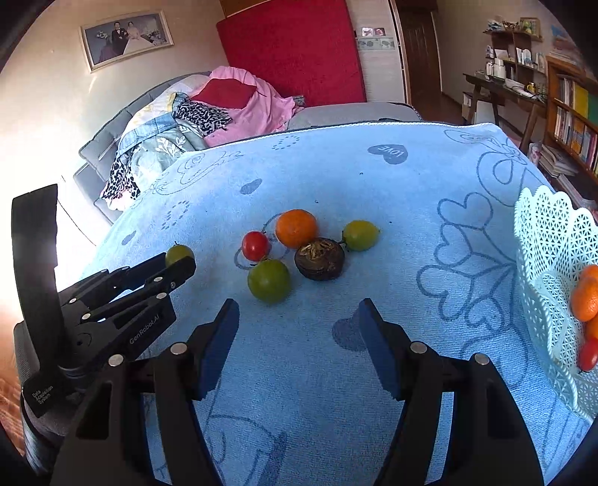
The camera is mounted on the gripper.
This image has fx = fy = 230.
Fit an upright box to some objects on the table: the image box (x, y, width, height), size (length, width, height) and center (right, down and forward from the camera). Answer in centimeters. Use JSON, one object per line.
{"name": "dark brown mushroom", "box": [294, 238, 51, 43], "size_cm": [3.9, 2.7, 2.4], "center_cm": [1.9, 1.7, 18.6]}

